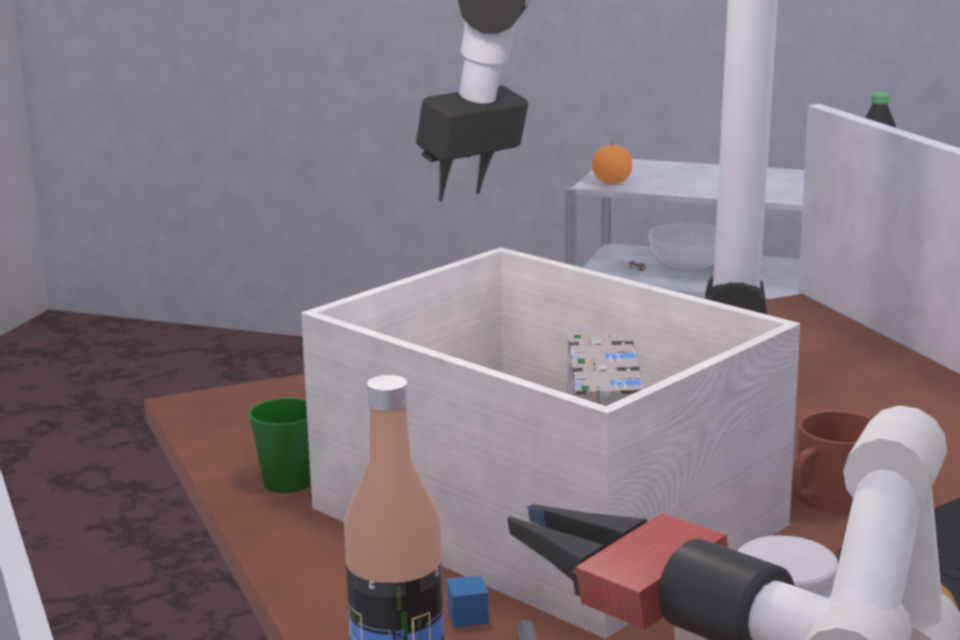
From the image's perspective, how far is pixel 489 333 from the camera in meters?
1.816

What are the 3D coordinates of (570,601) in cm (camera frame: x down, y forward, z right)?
(25.7, 144.1, 8.3)

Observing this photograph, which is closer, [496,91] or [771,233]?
[496,91]

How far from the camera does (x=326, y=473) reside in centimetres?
164.9

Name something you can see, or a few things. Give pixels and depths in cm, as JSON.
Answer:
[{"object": "mug", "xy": [825, 459], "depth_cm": 163.3}, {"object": "block", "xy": [467, 601], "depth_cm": 143.7}]

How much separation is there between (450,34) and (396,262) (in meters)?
0.655

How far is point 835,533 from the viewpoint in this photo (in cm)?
160.7

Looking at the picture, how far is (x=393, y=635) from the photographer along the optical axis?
1.234 m

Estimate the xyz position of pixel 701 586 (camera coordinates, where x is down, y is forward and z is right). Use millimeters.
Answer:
(181, 1071, 150)

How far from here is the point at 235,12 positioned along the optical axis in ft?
13.979

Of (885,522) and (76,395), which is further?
(76,395)

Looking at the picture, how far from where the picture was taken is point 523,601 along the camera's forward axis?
1.486 metres

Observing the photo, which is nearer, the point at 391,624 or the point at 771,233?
the point at 391,624

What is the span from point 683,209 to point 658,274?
1.247 meters

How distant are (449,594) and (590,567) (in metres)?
0.348

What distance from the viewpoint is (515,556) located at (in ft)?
4.846

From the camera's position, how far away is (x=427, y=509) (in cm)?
122.4

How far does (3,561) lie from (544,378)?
77.2 centimetres
